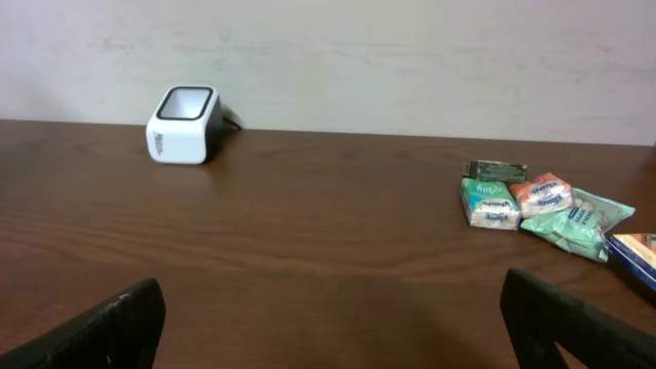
quick check: the point at 160,258 or the point at 227,74 closer to cam? -> Between the point at 160,258 and the point at 227,74, the one that comes first in depth is the point at 160,258.
Find the depth of the point at 116,22. Roughly is fine. -> Along the camera's viewing axis, the point at 116,22 is 536 millimetres out.
I need to know: is the point at 650,103 over 240 millimetres from the camera? -> yep
which of the point at 358,139 and the point at 548,210 does the camera see from farther away -> Between the point at 358,139 and the point at 548,210, the object deeper in the scene is the point at 358,139.
The point at 581,228 — depth? Roughly is fine. -> The point at 581,228 lies at roughly 343 millimetres from the camera.
